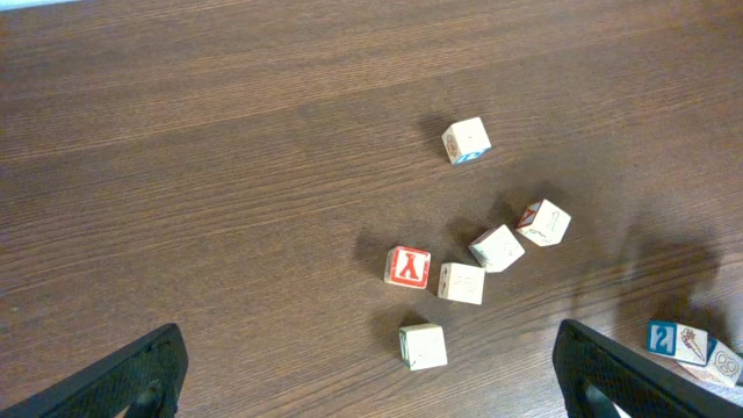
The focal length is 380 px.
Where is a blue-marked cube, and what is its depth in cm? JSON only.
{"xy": [466, 135], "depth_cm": 34.4}
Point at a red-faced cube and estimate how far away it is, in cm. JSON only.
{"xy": [409, 260], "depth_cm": 31.3}
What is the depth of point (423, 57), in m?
0.391
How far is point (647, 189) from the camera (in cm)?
39.7
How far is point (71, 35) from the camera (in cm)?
34.3
